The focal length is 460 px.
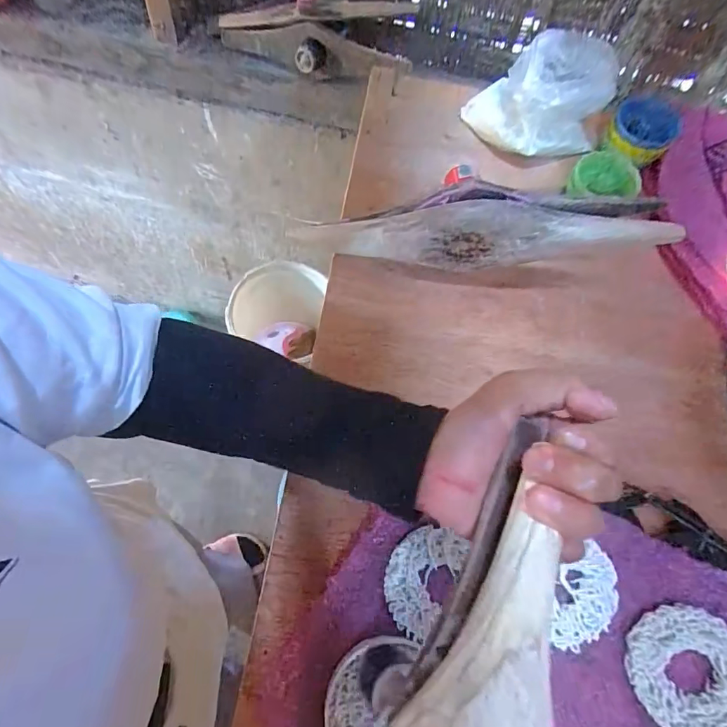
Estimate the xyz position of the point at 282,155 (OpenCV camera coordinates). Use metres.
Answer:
(-0.143, -0.359, 0.778)

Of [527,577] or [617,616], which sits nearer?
[527,577]

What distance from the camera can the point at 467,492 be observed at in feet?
0.79

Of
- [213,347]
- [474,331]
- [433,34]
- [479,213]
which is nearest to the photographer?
[213,347]

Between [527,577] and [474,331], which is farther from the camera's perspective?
[474,331]

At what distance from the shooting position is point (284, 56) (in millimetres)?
671

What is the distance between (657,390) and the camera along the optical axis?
0.42 metres

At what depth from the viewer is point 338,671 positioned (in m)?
0.29

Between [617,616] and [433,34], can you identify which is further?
[433,34]

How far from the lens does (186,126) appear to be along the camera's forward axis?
77.6cm

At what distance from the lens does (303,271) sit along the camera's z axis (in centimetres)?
95.3

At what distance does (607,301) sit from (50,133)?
1.03 meters

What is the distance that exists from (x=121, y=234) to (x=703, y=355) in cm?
114.5

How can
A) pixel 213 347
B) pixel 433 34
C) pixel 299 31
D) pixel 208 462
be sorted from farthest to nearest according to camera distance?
1. pixel 208 462
2. pixel 433 34
3. pixel 299 31
4. pixel 213 347

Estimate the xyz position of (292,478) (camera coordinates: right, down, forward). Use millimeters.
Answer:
(-56, 88, 342)

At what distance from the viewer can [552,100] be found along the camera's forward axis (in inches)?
18.01

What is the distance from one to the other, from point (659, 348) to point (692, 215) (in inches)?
6.21

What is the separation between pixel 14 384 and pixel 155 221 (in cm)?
93.4

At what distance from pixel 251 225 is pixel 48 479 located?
83.6cm

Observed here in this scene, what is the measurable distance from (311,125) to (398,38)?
7.74 inches

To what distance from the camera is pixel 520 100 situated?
45.9 cm

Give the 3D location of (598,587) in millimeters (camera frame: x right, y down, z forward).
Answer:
(162, 157, 338)

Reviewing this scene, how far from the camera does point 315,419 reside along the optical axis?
0.30m
